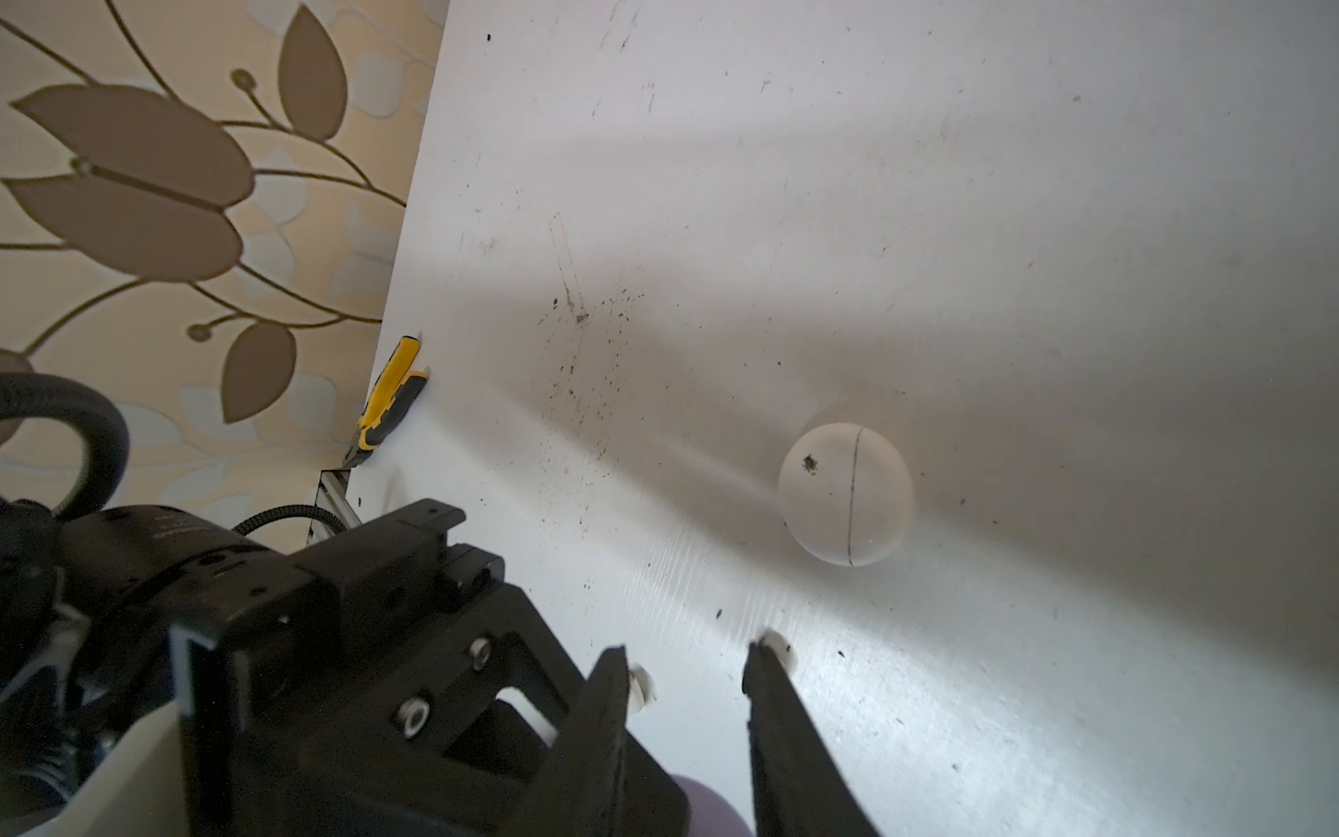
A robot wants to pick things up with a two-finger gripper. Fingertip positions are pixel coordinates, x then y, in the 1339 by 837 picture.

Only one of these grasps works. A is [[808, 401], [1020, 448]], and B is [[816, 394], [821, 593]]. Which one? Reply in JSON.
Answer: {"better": "B", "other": "slips"}

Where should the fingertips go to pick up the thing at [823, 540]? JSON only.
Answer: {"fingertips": [[835, 398], [864, 595]]}

